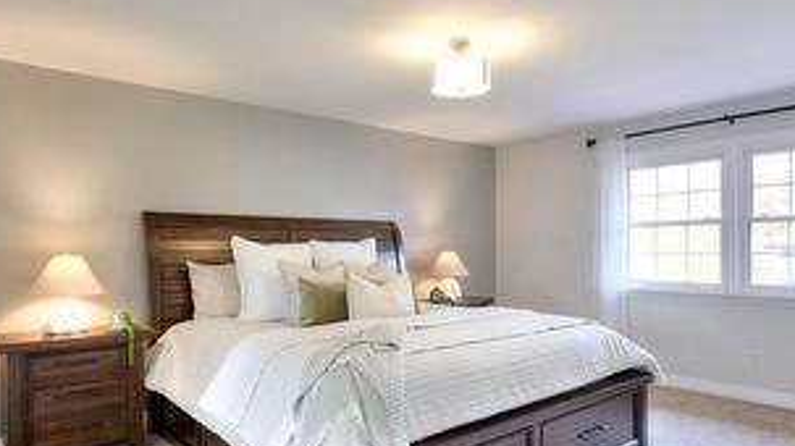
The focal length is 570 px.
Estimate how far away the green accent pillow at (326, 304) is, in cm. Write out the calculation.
Opposite edges: (299, 301), (347, 301)
Physical size ~ 28.2 cm
Apparent size = 347 - 299 = 48 px
Distance = focal length * physical size / apparent size = 570 * 28.2 / 48 = 334.9 cm
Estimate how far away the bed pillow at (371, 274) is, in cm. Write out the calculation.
Opposite edges: (344, 266), (398, 275)
Physical size ~ 36.2 cm
Apparent size = sqrt((398 - 344)**2 + (275 - 266)**2) = 55 px
Distance = focal length * physical size / apparent size = 570 * 36.2 / 55 = 375.2 cm
